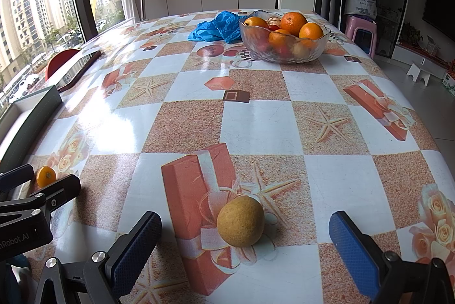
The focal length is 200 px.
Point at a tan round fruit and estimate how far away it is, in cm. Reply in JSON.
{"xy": [241, 219], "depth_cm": 9.3}
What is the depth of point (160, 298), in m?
0.083
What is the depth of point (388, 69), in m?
1.509
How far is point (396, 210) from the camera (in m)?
0.111
